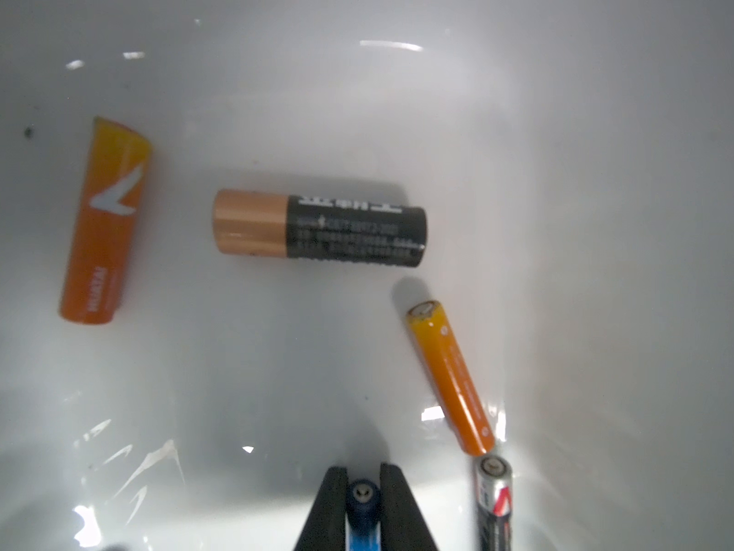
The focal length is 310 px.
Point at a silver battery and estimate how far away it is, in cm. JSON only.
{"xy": [493, 471], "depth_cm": 9.4}
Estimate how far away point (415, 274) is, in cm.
8.2
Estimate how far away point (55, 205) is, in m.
0.072
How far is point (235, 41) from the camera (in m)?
0.068
